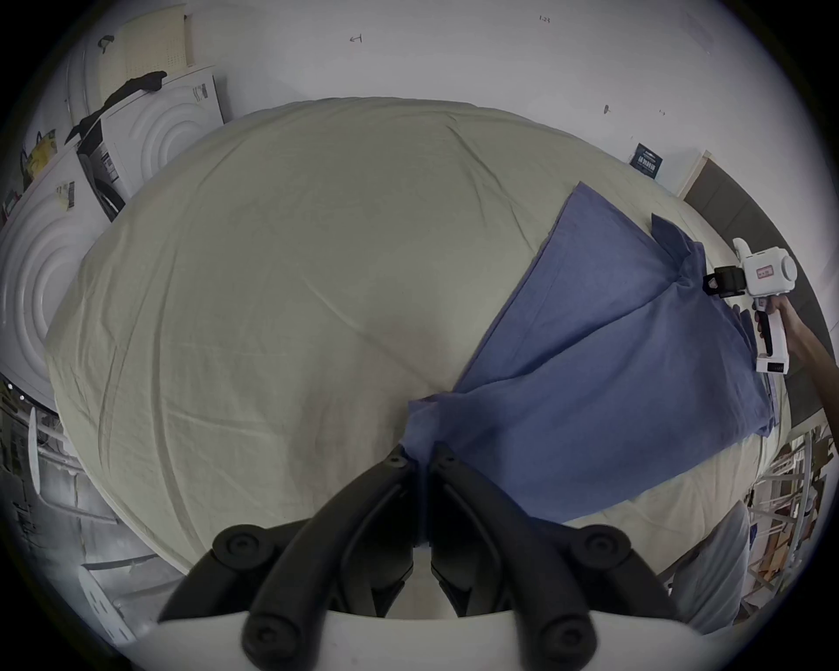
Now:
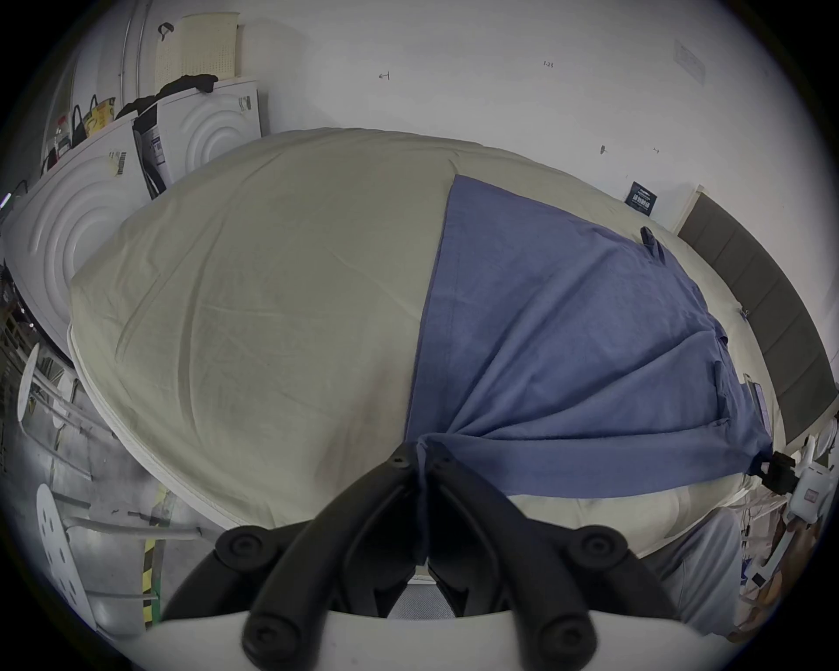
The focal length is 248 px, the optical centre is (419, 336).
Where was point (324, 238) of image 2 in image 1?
[304, 272]
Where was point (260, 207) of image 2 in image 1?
[216, 225]
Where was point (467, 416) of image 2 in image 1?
hidden
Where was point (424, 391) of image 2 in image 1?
hidden
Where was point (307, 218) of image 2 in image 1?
[277, 236]
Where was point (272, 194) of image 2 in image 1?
[231, 201]
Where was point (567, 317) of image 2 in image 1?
[633, 366]
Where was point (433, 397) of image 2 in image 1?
hidden
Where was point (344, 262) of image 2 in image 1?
[340, 317]
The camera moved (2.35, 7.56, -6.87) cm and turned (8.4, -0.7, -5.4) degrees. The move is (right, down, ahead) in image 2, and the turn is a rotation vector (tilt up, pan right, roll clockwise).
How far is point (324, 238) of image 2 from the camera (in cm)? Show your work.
Match in image 1: (304, 272)
Lens distortion: too large to triangulate
Depth ≈ 24.1 cm
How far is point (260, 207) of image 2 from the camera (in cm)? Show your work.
Match in image 1: (216, 225)
Lens distortion: too large to triangulate
Depth ≈ 28.3 cm
